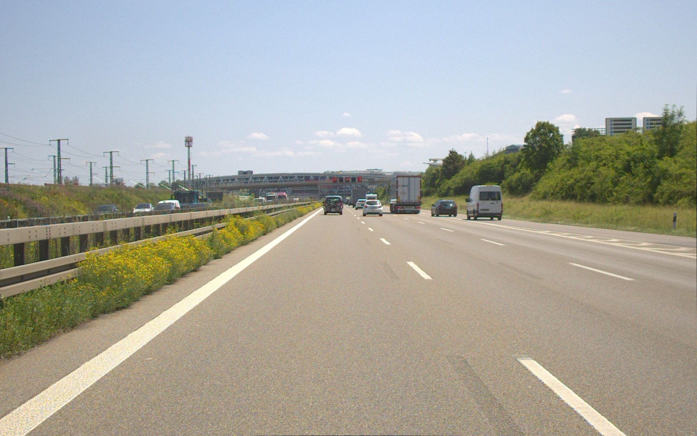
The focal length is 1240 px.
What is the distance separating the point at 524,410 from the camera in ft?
28.7

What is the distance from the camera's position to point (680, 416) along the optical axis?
8.54 metres

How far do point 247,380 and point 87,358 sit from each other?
77.5 inches

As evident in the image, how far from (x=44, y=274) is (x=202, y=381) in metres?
5.29

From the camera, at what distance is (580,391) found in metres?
9.65

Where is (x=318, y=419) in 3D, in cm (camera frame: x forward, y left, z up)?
(832, 18, -136)

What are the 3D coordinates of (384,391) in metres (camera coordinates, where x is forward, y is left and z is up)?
(9.62, -0.30, -1.37)

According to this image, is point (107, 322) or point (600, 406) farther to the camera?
point (107, 322)

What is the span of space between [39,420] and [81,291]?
6191mm

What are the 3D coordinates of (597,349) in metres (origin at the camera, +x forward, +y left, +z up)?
(12.22, -2.47, -1.33)

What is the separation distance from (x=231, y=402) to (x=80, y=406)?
3.50ft

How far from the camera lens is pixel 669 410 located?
28.9ft

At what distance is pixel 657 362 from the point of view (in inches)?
448

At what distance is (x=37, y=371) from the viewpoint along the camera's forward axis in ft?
34.4

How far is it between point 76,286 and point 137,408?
7227 mm

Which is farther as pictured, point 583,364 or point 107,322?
point 107,322

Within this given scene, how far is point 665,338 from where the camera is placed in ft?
43.6

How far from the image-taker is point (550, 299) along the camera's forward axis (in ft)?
60.1

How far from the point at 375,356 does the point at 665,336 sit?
3.63 metres

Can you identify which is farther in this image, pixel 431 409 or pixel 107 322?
pixel 107 322

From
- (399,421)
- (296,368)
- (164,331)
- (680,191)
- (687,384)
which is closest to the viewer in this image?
(399,421)

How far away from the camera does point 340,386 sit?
983cm

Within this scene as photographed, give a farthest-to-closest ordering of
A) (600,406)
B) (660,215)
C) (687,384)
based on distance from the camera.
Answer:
(660,215) > (687,384) > (600,406)
